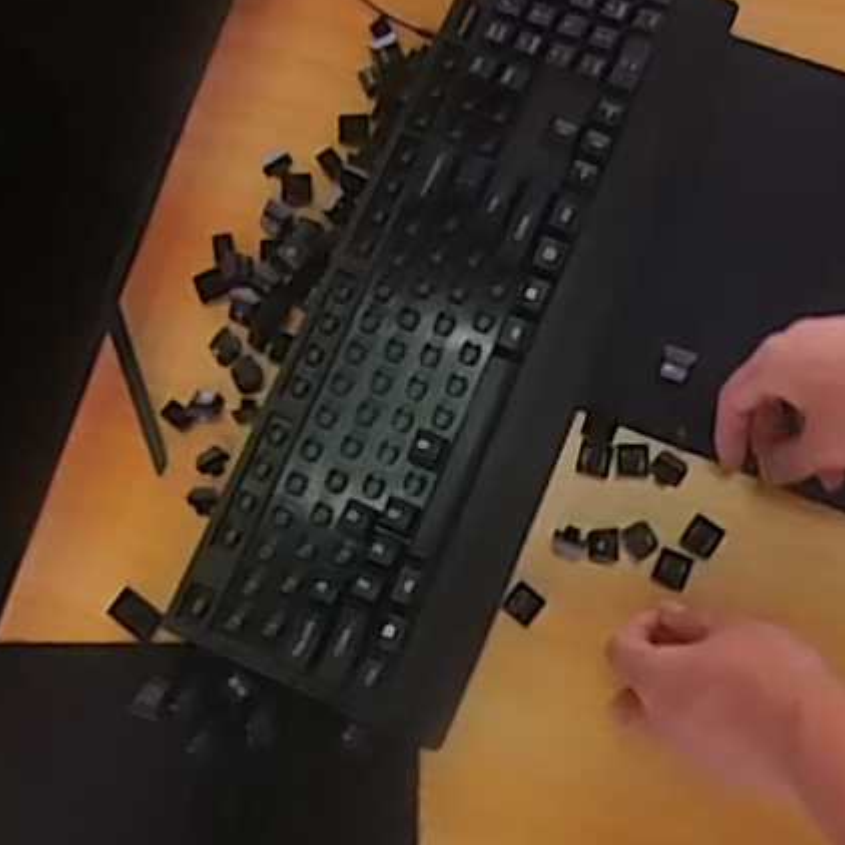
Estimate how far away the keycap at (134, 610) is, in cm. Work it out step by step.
Opposite edges: (114, 598), (157, 633)
True size ≈ 2.9 cm
Apparent size = √((157 - 114)² + (633 - 598)²) = 55 px
Focal length ≈ 1150 px
Distance = focal length · true size / apparent size = 1150 · 2.9 / 55 = 60.6 cm
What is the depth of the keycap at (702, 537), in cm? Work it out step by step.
Opposite edges: (713, 521), (690, 554)
True size ≈ 2.1 cm
Apparent size = √((713 - 690)² + (554 - 521)²) = 40 px
Distance = focal length · true size / apparent size = 1150 · 2.1 / 40 = 60.4 cm
